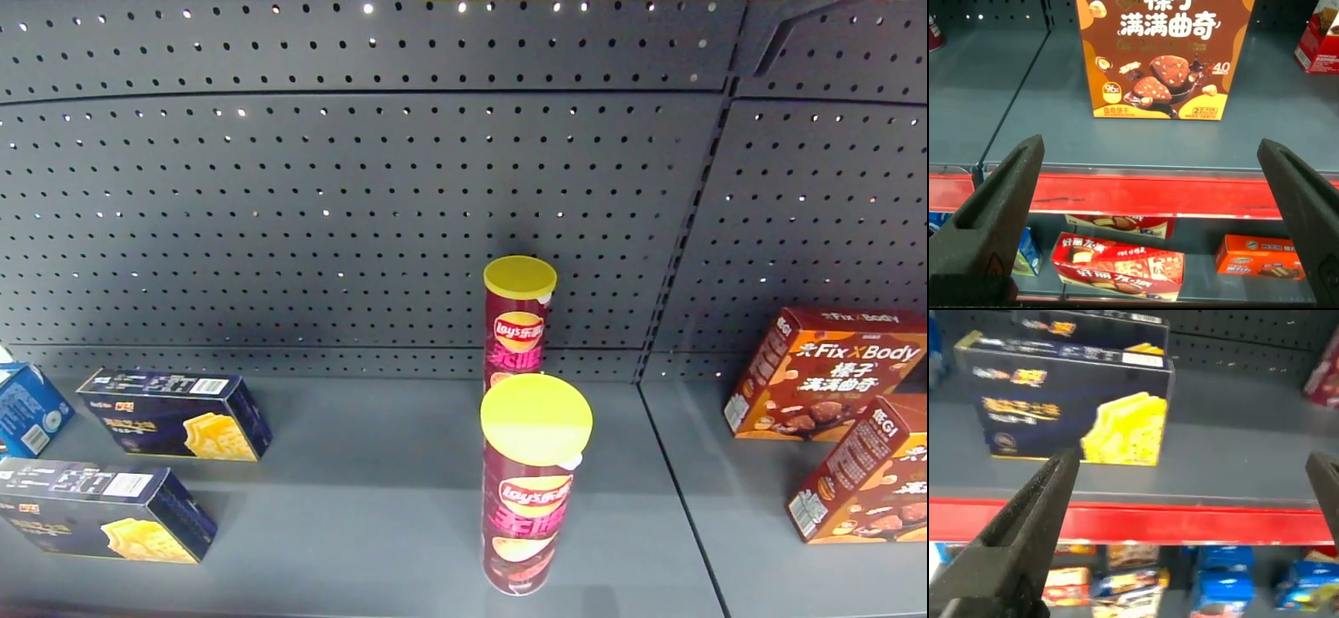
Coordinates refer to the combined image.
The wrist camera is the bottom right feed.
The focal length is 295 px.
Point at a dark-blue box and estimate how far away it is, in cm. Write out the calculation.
Position in the image: (1075, 404)
Edges: (970, 392), (1165, 417)
Size in the image = sqrt((1165 - 970)**2 + (417 - 392)**2) = 197 px
True size ~ 16.0 cm
Depth = focal length * true size / size in the image = 295 * 16.0 / 197 = 24.0 cm
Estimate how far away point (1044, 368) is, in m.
0.228
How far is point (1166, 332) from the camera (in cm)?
32.1
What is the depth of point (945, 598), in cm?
6.3
